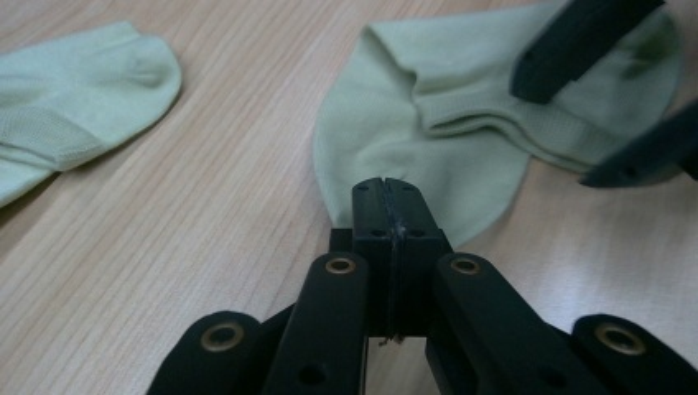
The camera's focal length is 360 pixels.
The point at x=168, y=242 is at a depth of 130 millimeters.
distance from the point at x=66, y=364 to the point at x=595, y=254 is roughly 172 millimeters
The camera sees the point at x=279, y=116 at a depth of 149 millimeters.
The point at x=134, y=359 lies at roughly 114 millimeters from the camera.
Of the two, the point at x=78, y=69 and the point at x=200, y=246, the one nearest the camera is the point at x=200, y=246.
